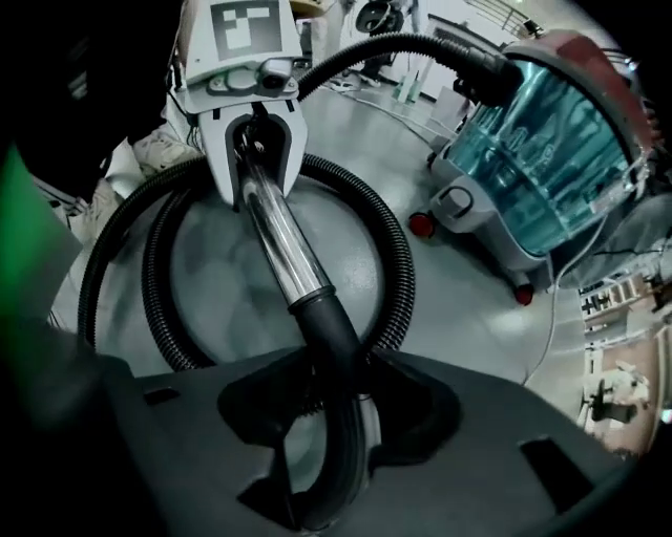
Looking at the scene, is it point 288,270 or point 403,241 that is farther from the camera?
point 403,241

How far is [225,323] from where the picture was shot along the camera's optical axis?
14.7cm

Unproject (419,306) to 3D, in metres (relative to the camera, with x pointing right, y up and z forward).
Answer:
(0.106, -0.047, 0.198)

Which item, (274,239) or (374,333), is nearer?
(274,239)

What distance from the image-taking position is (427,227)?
0.22m

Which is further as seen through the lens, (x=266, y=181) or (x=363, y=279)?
(x=363, y=279)

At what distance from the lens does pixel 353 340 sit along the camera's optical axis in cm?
10.2

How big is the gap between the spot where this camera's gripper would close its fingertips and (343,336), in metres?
0.01

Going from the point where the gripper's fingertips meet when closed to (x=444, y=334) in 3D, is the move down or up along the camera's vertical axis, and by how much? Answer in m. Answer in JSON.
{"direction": "down", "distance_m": 0.033}

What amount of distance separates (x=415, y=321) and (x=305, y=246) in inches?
6.47

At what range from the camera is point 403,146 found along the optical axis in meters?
0.40

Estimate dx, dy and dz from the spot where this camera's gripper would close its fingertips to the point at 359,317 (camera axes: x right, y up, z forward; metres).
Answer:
(0.030, 0.001, 0.072)

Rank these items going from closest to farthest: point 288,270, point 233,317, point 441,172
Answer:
point 288,270 → point 233,317 → point 441,172

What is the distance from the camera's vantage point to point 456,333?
192 millimetres

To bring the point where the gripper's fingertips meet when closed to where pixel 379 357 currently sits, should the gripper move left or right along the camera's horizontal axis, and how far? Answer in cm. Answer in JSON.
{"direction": "right", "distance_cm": 2.9}

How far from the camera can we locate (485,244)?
0.21m

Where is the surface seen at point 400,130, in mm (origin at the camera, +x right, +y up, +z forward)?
(234, 549, 471)

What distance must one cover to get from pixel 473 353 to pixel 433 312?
0.10 meters

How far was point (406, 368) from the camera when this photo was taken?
0.06 meters

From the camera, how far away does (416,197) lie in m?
0.29

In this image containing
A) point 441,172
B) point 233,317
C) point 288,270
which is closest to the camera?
point 288,270

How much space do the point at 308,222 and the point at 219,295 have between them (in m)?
0.15

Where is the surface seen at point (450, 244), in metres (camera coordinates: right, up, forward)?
(0.205, 0.050, 0.257)

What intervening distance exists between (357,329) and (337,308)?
7.7 centimetres

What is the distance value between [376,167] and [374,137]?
0.18 m

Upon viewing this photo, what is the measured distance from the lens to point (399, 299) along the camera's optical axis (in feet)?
0.55

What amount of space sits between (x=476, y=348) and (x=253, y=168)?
379 millimetres
